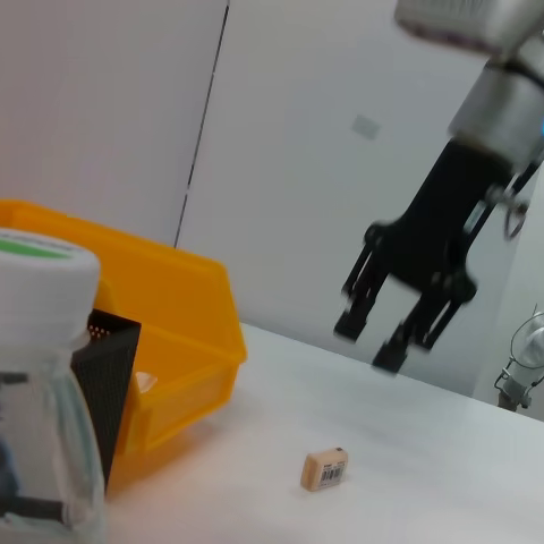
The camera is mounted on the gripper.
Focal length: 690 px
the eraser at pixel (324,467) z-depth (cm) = 46
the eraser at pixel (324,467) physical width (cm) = 3
